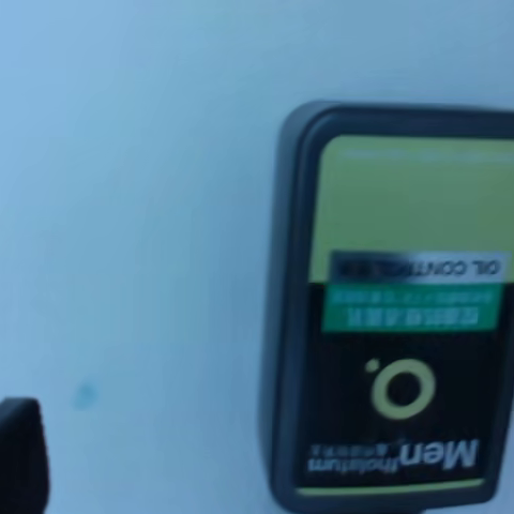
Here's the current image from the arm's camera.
What's the spacing between the jaw tips and the green label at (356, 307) in millimeters? Format: JSON
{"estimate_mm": 75}
